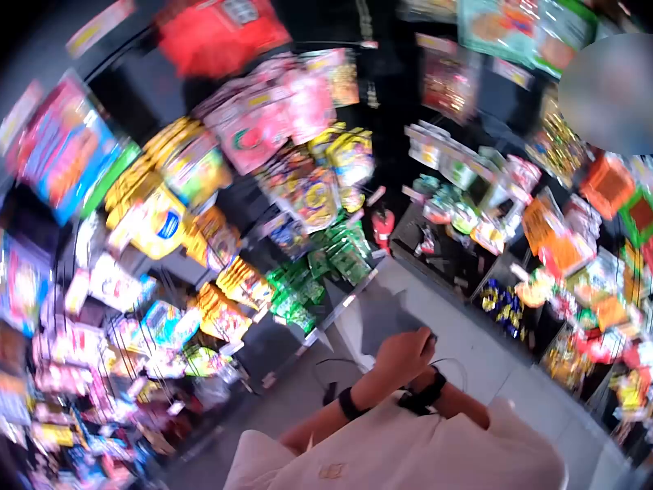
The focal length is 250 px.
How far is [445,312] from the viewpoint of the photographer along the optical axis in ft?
4.576

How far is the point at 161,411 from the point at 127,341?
50.8 cm

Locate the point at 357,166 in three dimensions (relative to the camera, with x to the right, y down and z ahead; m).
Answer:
(0.116, -0.301, 0.924)

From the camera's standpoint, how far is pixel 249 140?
2.120 feet

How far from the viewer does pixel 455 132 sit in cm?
77.9

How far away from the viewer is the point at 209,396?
47.99 inches

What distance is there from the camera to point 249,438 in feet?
0.920

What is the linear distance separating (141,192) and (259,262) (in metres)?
0.911

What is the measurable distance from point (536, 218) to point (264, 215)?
113.7cm

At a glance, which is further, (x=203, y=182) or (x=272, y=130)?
(x=272, y=130)

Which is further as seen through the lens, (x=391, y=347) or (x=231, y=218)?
(x=231, y=218)

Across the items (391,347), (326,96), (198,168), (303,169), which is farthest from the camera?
(303,169)

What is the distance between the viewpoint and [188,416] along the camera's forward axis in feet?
4.224

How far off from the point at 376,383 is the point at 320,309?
1126mm

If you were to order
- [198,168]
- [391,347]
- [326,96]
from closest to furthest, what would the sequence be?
[391,347], [198,168], [326,96]

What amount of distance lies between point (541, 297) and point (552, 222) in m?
0.601

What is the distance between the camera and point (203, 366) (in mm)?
967

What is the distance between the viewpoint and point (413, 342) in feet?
1.239

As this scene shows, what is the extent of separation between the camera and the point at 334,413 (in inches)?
14.08

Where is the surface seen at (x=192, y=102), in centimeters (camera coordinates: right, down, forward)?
(-40.0, -42.9, 58.1)

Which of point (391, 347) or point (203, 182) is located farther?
point (203, 182)

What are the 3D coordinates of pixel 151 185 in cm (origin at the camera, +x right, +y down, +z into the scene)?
(-43.4, -15.4, 49.9)

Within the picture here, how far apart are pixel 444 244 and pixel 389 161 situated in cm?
72.5
